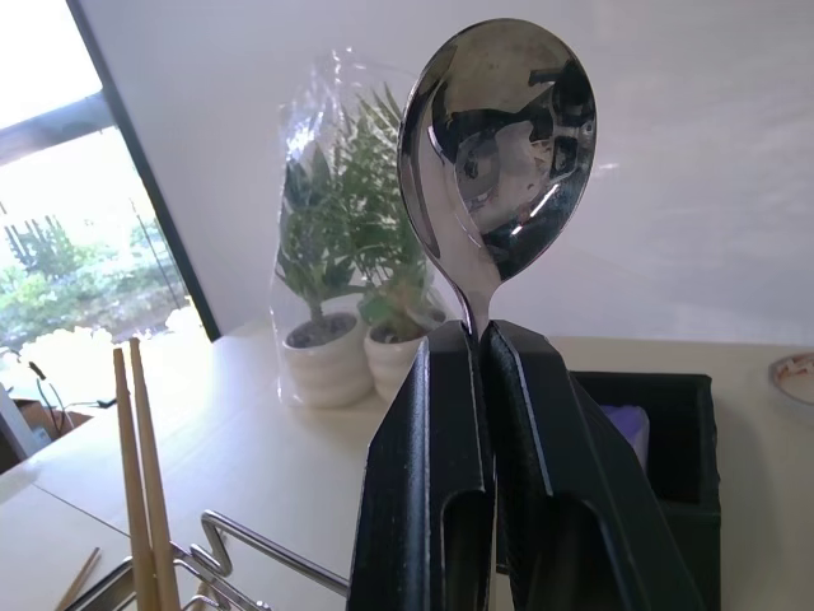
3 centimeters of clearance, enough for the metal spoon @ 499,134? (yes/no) no
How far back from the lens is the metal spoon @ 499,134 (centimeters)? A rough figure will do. around 10 centimeters
